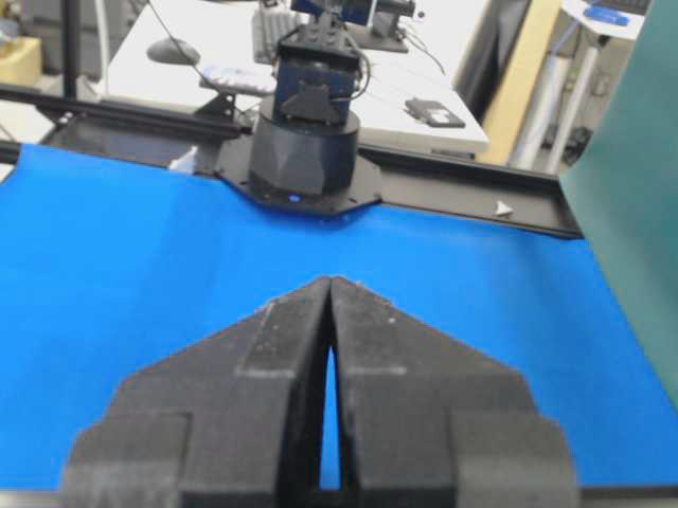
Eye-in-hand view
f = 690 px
Guess how far the surface at (498,158) is from the lens. (Unit: inches) Digits only. 94.9
Can you estimate how far the surface at (242,197) is from the surface at (501,127)? (Unit: inches) Digits only. 68.9
Can you tell how far the surface at (501,127) is from the camera? (Unit: inches) Digits only. 92.4
which one is more distant the surface at (548,284) or the surface at (67,275) surface at (548,284)
how far away is the surface at (67,275) from the surface at (498,158)
(Unit: inches) Digits only. 79.3
What's the distance between the surface at (637,383) and the surface at (548,284)? (Unit: inches) Digits only. 5.8
